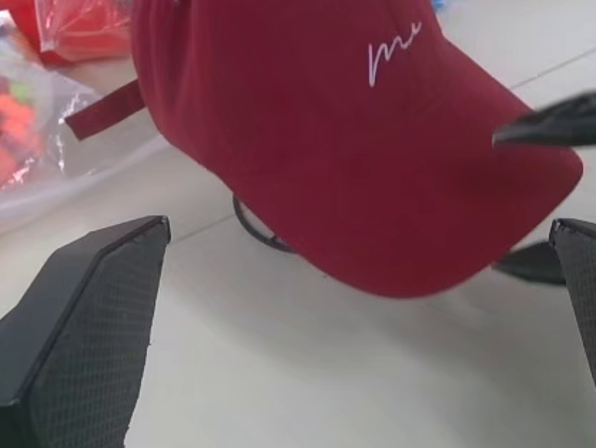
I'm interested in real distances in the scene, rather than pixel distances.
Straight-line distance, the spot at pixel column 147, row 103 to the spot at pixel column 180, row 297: 123 millimeters.
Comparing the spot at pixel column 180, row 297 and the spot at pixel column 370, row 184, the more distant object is the spot at pixel column 180, row 297.
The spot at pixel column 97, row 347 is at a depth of 72 millimeters.
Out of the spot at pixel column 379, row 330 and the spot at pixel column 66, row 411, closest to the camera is the spot at pixel column 66, row 411.
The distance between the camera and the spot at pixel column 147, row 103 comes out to 295 millimeters.
